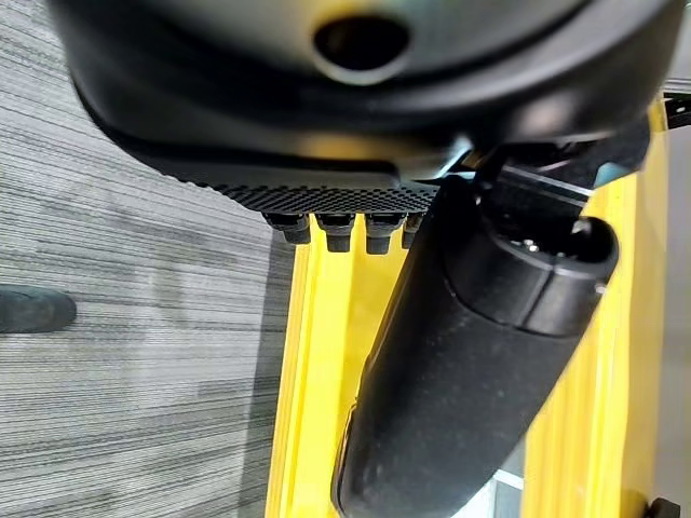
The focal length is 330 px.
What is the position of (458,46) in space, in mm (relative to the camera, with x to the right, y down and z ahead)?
(13, -29, 43)

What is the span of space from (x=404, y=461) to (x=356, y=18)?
0.087 m

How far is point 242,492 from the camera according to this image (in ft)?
2.207

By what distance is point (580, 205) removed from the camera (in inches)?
2.23

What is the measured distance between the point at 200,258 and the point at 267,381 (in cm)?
29.8

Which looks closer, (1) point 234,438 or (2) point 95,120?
(2) point 95,120

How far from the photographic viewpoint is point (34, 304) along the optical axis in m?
0.448

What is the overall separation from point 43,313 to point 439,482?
0.589m

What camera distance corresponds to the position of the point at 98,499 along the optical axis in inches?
20.16

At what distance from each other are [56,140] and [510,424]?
67.5 centimetres

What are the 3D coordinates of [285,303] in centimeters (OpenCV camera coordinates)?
(-16.9, 7.4, 74.3)

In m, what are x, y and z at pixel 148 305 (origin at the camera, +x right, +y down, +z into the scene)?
(-0.362, 0.059, 0.562)

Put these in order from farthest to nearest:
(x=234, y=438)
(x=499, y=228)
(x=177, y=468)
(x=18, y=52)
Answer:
(x=234, y=438), (x=177, y=468), (x=18, y=52), (x=499, y=228)

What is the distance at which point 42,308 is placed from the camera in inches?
17.84

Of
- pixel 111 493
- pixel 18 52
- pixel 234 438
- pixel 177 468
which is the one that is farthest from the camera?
pixel 234 438

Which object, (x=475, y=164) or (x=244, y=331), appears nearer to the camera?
(x=475, y=164)

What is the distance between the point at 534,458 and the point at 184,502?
66.2 centimetres

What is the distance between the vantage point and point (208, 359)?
630 mm

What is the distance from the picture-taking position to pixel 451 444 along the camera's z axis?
74mm

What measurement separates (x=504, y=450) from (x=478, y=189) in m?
0.057

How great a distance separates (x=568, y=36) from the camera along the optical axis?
0.040m

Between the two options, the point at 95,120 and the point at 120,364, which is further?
the point at 120,364

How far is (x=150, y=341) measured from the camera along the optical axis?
0.564m
